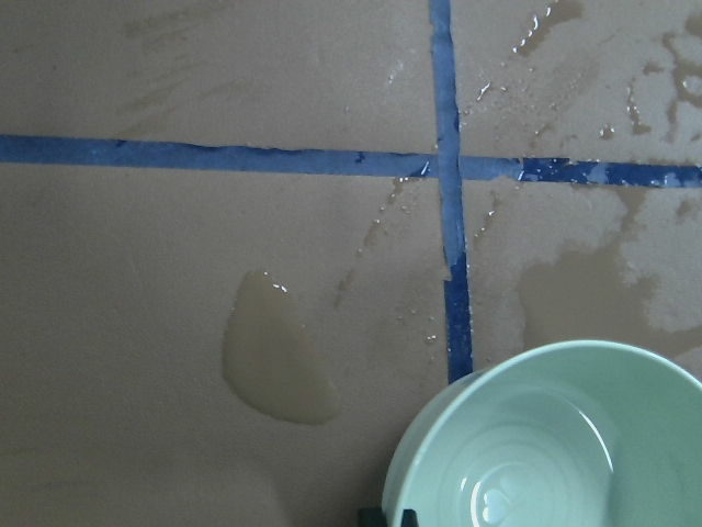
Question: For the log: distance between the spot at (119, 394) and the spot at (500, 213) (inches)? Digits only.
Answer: 6.2

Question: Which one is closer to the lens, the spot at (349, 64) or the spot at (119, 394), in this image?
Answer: spot at (119, 394)

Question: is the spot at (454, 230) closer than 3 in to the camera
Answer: Nope.

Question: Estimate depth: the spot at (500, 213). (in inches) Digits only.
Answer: 8.2

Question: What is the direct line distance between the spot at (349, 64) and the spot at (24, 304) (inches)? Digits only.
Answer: 5.8

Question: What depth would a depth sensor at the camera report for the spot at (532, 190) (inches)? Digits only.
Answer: 8.4

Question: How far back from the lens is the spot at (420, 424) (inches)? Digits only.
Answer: 6.8

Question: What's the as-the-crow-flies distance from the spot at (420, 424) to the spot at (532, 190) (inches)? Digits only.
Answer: 4.2

